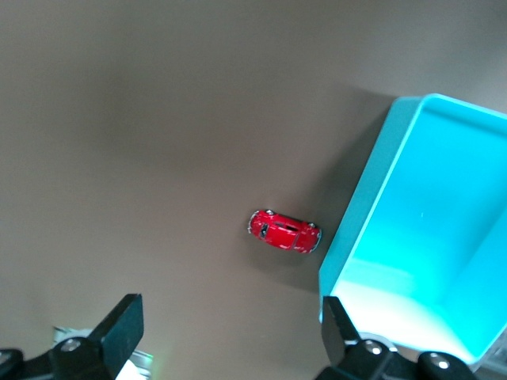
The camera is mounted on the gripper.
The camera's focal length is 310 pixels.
Left or right: which way must the jaws travel to line up with the blue box at 414,265? -> right
Does the TCP fall short of the red beetle toy at 286,233 after 60 centimeters along its heading? Answer yes or no. -> no
What's the lateral misalignment of the red beetle toy at 286,233 relative to the jaws? (in cm) -> right: 5.9 centimeters
Along the gripper's forward direction, how far do the fingertips have left to the blue box at 414,265? (in cm) -> roughly 31.8 centimeters
